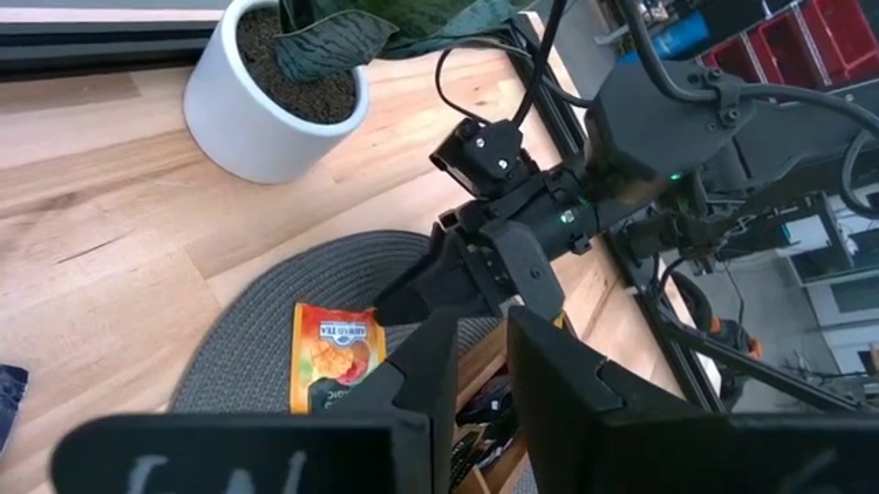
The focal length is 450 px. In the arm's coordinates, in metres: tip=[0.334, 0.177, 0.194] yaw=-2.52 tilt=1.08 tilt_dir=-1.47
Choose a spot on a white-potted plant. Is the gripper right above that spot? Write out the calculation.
White-potted plant: at (276, 96)
Spot straight below the gripper: (210, 423)
Error right in the image ~ -0.030 m (measured parallel to the ground, though from here the point appears right of the landing spot)
Error up in the image ~ 0.161 m
Image right, in the arm's axes = (cos(yaw), sin(yaw)) = (cos(-2.52), sin(-2.52)) = (-0.813, -0.582)
Image up, in the arm's axes = (-sin(yaw), cos(yaw)) = (0.582, -0.813)
Move = error right * image right + error up * image up = -0.030 * (-0.813, -0.582) + 0.161 * (0.582, -0.813) = (0.118, -0.113) m
Target = tip + move = (0.334, 0.177) + (0.118, -0.113) = (0.452, 0.064) m
Length of the move = sqrt(0.118**2 + (-0.113)**2) = 0.163 m
Lined up (within 0.02 m)? 0.163 >= 0.02, so no
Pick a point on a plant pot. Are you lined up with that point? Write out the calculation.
Plant pot: at (267, 144)
Spot straight below the gripper: (210, 423)
Error right in the image ~ -0.022 m (measured parallel to the ground, though from here the point appears right of the landing spot)
Error up in the image ~ 0.146 m
Image right, in the arm's axes = (cos(yaw), sin(yaw)) = (cos(-2.52), sin(-2.52)) = (-0.813, -0.582)
Image up, in the arm's axes = (-sin(yaw), cos(yaw)) = (0.582, -0.813)
Move = error right * image right + error up * image up = -0.022 * (-0.813, -0.582) + 0.146 * (0.582, -0.813) = (0.103, -0.106) m
Target = tip + move = (0.334, 0.177) + (0.103, -0.106) = (0.437, 0.071) m
Length of the move = sqrt(0.103**2 + (-0.106)**2) = 0.148 m
Lined up (within 0.02 m)? 0.148 >= 0.02, so no
